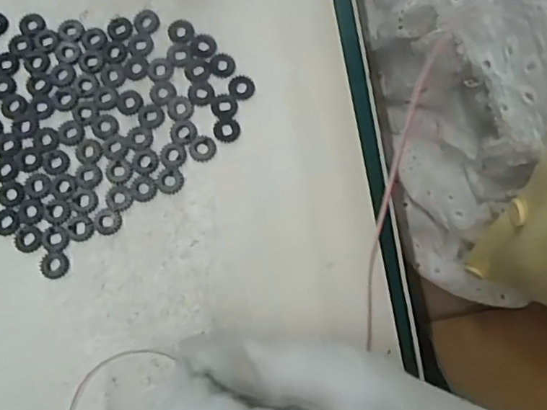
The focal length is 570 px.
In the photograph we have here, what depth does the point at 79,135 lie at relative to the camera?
23.0 cm

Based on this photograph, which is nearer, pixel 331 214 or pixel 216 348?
pixel 216 348

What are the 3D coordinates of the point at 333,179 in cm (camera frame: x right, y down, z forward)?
(2.4, -1.0, 22.5)

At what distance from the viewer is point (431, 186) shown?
0.34 meters

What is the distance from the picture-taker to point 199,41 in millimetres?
238

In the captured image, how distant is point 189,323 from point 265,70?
106mm

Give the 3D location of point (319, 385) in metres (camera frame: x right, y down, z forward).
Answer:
(0.014, 0.055, 0.174)

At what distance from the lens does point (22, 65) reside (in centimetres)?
23.6

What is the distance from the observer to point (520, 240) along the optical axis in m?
0.27

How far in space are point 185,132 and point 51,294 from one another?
81 millimetres

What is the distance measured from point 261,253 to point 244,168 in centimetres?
3.5

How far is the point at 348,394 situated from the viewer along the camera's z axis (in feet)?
0.57

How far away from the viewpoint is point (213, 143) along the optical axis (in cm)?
22.7

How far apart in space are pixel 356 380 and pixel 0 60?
0.624ft

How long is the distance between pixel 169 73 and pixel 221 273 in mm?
85

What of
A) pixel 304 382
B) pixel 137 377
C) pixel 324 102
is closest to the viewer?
pixel 304 382

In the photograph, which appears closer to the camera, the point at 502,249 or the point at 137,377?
the point at 137,377

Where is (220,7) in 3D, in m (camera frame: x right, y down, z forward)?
(-0.022, -0.084, 0.242)

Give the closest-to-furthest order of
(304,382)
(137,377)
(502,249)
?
(304,382)
(137,377)
(502,249)

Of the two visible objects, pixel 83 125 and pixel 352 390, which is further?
pixel 83 125

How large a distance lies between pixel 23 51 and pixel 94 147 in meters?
0.05

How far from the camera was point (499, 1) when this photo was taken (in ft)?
0.76

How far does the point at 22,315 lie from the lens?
0.21 metres
